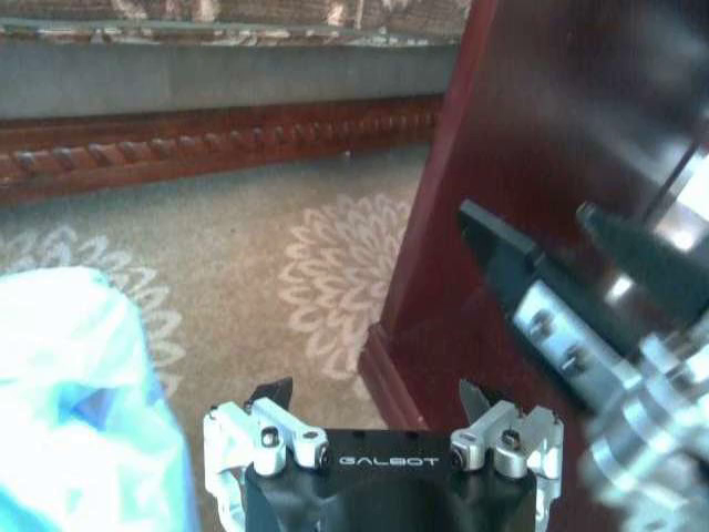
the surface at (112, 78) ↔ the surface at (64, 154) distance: 10.3cm.
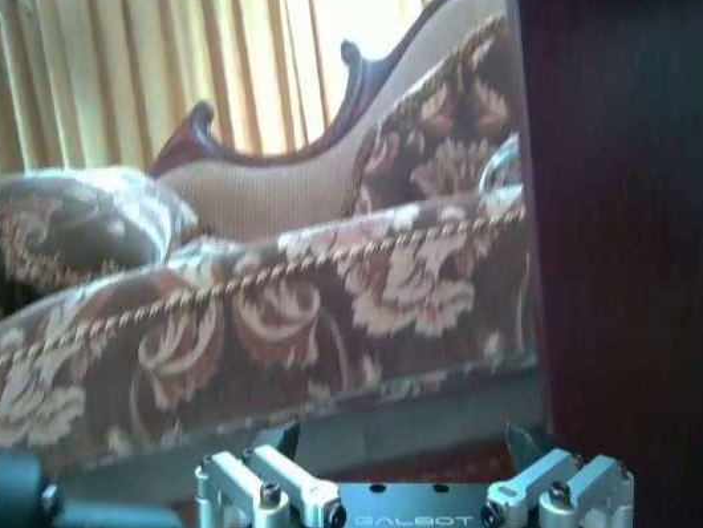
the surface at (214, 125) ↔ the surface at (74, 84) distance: 70.3cm.
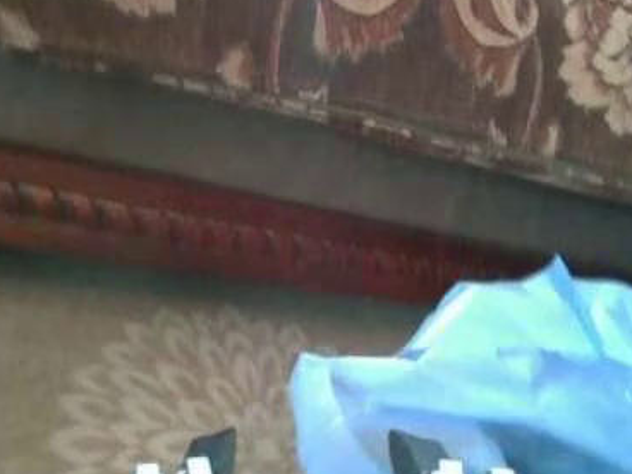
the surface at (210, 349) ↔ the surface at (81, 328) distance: 15.8cm.
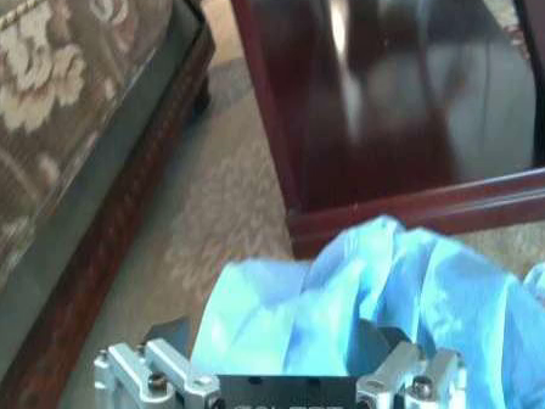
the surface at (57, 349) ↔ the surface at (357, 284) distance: 51.5cm.
